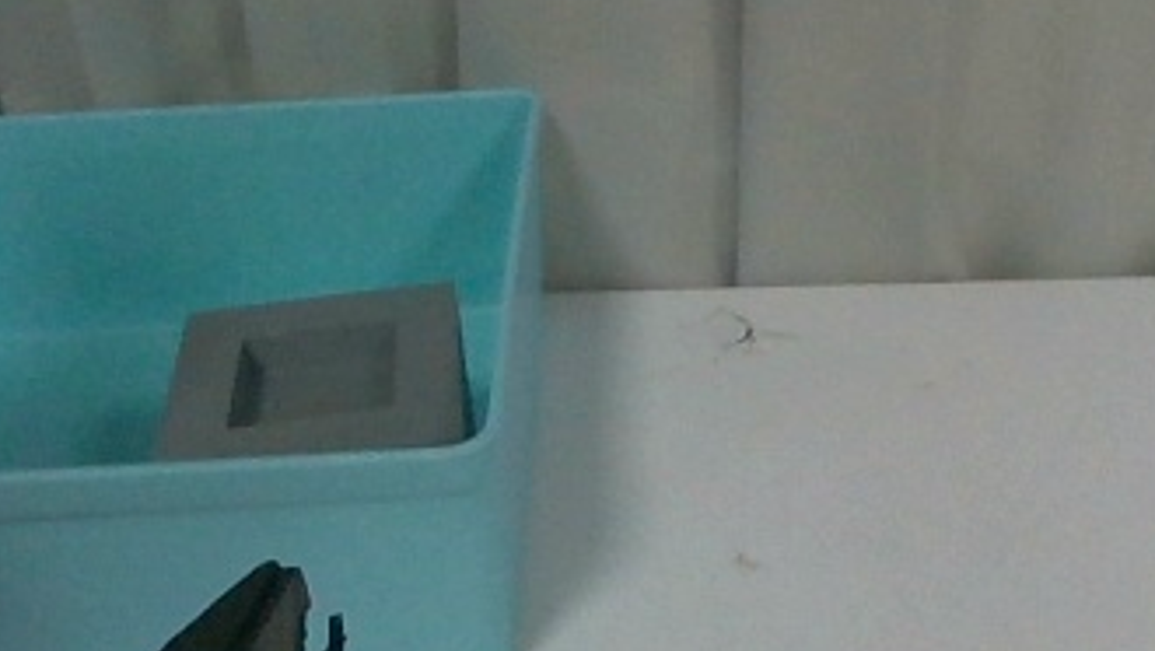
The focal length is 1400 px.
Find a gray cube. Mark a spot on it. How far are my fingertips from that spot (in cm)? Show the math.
Where the fingertips would meet: pixel (812, 575), depth ≈ 10.0 cm
Gray cube: pixel (362, 369), depth ≈ 45.0 cm
Forward = object depth - fingertip depth = 45.0 - 10.0 = 35.0 cm
Right of the fingertips ≈ -11.8 cm
Down from the fingertips ≈ 1.2 cm
Total distance = √(forward² + right² + down²) = √(35.0² + (-11.8)² + 1.2²) = 37.0 cm
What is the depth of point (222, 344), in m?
0.450
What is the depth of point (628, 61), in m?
0.564
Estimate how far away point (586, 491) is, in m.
0.509
